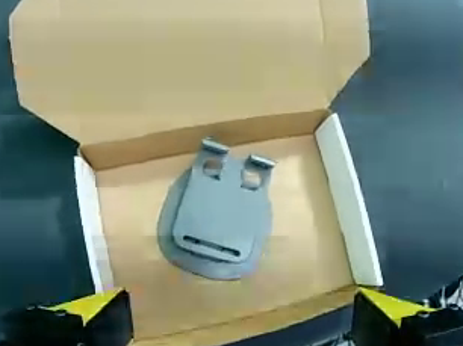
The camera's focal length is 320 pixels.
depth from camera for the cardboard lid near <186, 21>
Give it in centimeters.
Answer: About 19.3 cm.
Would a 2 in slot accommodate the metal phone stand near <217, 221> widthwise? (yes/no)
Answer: No.
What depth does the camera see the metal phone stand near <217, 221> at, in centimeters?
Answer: About 22.2 cm.
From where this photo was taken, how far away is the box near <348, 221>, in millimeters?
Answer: About 242 mm.
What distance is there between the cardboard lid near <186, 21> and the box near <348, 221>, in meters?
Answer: About 0.190 m.
